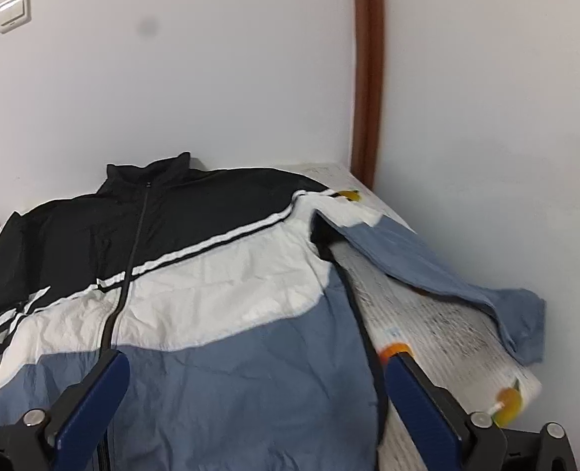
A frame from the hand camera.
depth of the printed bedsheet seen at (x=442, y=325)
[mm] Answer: 358 mm
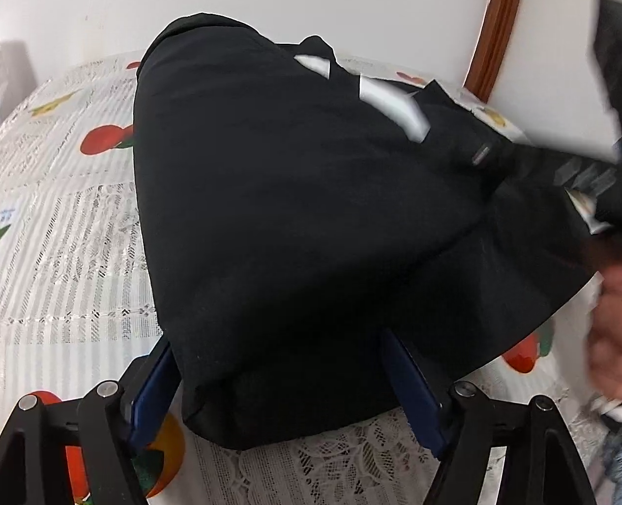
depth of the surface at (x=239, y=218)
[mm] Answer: 102 mm
